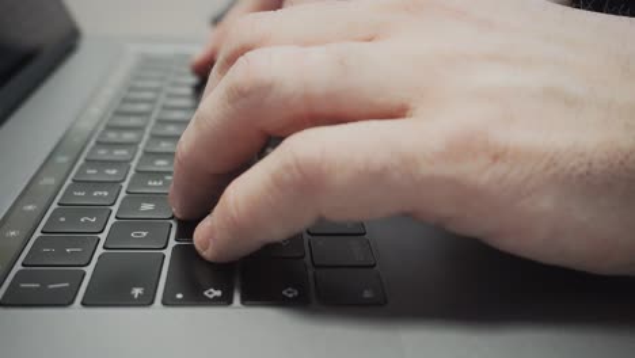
> For the log: distance between the key cap located at (124, 280) and pixel (415, 190) (millimeters)? Roughly is fine. Write numbers in words.
sixty-nine millimetres
> Taking 80 millimetres as the threshold, is the key cap located at (124, 280) beyond it from the camera? Yes or no?
yes
> Work out how far pixel (491, 80) is from the camera's viewpoint. Measure in millimeters. Roughly is fine. Write numbers in words.
one hundred ninety-one millimetres
> Distance from camera to pixel (324, 240): does it exceed 100 millimetres? Yes or no?
yes
